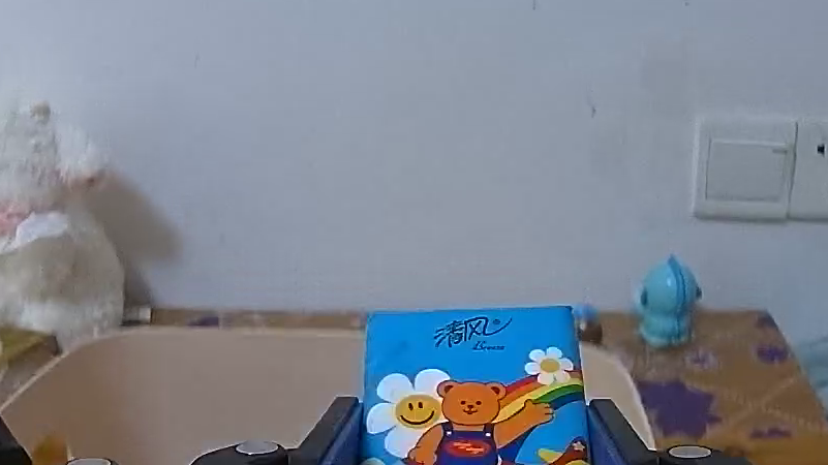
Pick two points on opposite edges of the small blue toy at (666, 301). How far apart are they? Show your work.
Actual size ≈ 7.4 cm
Edges: (654, 346), (679, 259)
Apparent size = √((679 − 654)² + (346 − 259)²) = 91 px
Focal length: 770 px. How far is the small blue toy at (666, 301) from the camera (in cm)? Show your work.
Distance from the camera = focal length × actual size / apparent size = 770 × 7.4 / 91 = 62.6 cm
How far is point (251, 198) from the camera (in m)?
0.65
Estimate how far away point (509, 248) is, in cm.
65.6
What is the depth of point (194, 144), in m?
0.63
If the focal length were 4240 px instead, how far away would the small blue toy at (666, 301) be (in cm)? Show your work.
Distance from the camera = focal length × actual size / apparent size = 4240 × 7.4 / 91 = 344.8 cm
